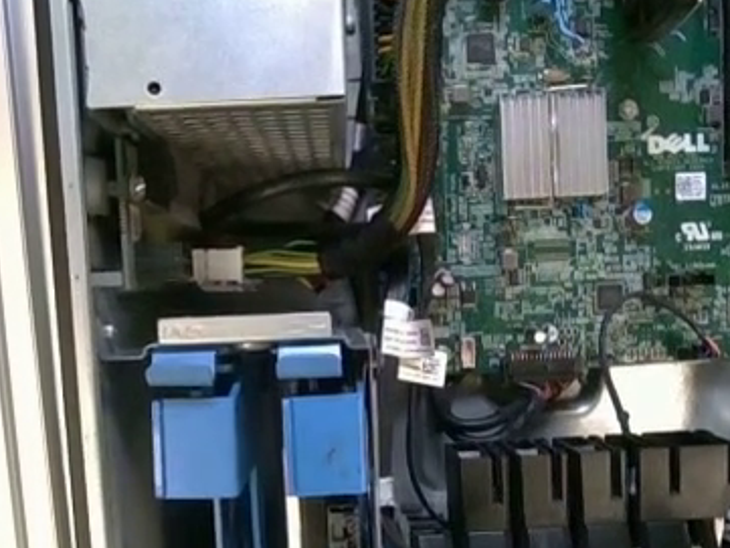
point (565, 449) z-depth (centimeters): 28.0
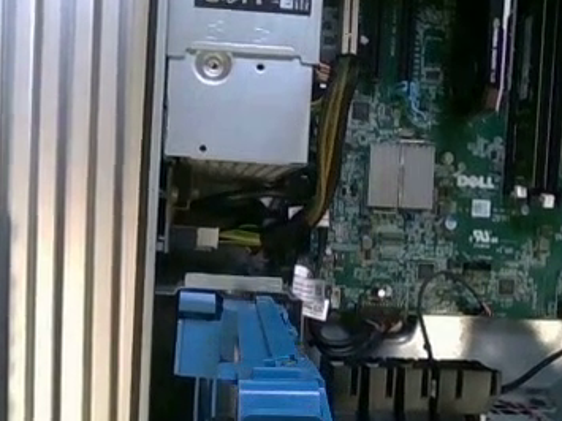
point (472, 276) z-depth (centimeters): 44.3
